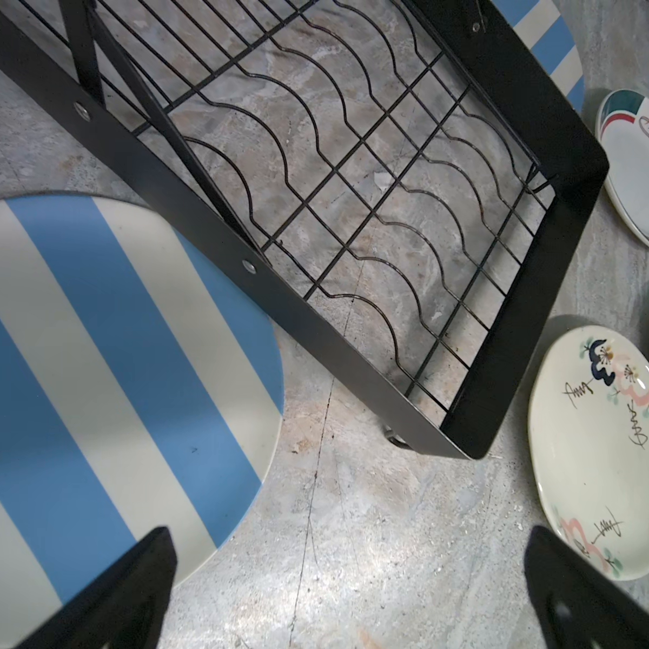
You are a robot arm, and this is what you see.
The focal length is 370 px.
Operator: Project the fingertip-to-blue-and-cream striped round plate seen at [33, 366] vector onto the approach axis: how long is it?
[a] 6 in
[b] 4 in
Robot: b
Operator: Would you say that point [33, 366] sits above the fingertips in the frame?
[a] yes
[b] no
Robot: a
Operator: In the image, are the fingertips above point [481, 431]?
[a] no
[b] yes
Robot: a
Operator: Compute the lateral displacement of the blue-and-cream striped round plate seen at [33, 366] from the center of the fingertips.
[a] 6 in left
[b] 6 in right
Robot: a
